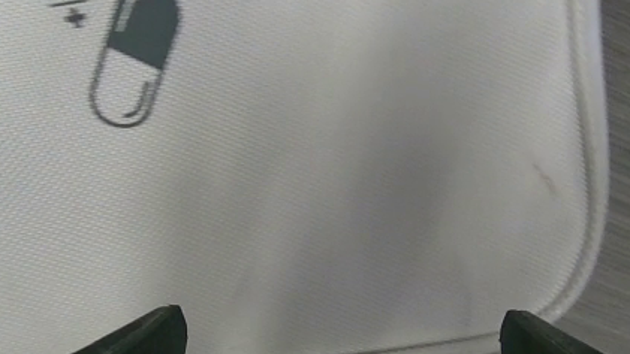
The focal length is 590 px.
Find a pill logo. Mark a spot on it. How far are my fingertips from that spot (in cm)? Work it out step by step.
Where the fingertips would meet: pixel (341, 322), depth ≈ 14.9 cm
Pill logo: pixel (139, 39), depth ≈ 15.6 cm
Ahead = object depth − fingertip depth = 15.6 − 14.9 = 0.7 cm
Right of the fingertips ≈ -5.4 cm
Down from the fingertips ≈ -7.4 cm
Distance = √(ahead² + right² + down²) = √(0.7² + (-5.4)² + (-7.4)²) = 9.2 cm
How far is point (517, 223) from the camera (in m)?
0.17
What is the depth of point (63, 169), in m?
0.16
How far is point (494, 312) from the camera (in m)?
0.18
